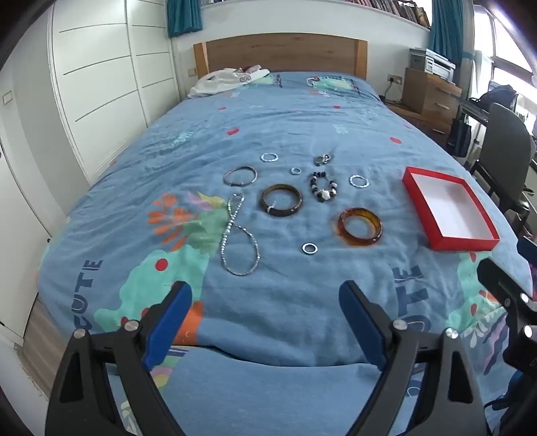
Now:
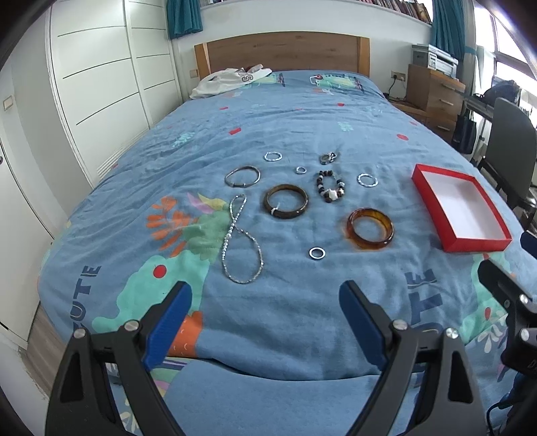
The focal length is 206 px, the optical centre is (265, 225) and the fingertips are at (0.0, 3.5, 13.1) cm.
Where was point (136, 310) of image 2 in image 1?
[139, 302]
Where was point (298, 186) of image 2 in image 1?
[293, 186]
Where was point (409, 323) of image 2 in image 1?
[402, 319]
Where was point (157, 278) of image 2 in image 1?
[159, 271]
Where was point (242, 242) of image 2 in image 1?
[240, 237]
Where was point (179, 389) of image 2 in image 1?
[181, 374]
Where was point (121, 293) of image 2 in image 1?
[124, 286]
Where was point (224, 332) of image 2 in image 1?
[223, 320]
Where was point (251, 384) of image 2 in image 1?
[249, 369]
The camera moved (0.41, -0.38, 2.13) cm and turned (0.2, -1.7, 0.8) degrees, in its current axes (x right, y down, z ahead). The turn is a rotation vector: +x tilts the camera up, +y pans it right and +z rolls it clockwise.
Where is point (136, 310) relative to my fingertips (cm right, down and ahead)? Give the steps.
Same point in image 1: (139, 302)
Lens distortion: too large to triangulate
Depth by eye ≈ 23.0 cm
Right of the camera ≈ -18.2 cm
Down from the camera ≈ 11.9 cm
Offset = (right, down, depth) − fingertips = (-18.2, 11.9, 23.0) − (0.0, 3.5, 13.1) = (-18.2, 8.4, 9.9) cm
Between the fingers? no
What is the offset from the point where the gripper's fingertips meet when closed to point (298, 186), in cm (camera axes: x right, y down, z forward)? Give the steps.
Same point in image 1: (293, 186)
Lens distortion: small
With the camera's turn undone = (293, 186) rotated by (-0.2, 1.7, -0.8) degrees = (299, 186)
Parallax in x = 299 − 298 = 1 px, too small to triangulate
Depth by eye ≈ 35.8 cm
Right of the camera = (x − centre x) × depth ÷ focal length = (298 − 265) × 35.8 ÷ 206 = 5.7 cm
Down from the camera = (y − centre y) × depth ÷ focal length = (186 − 225) × 35.8 ÷ 206 = -6.8 cm
Offset = (right, down, depth) − fingertips = (5.7, -6.8, 35.8) − (0.0, 3.5, 13.1) = (5.7, -10.3, 22.7) cm
Between the fingers? no
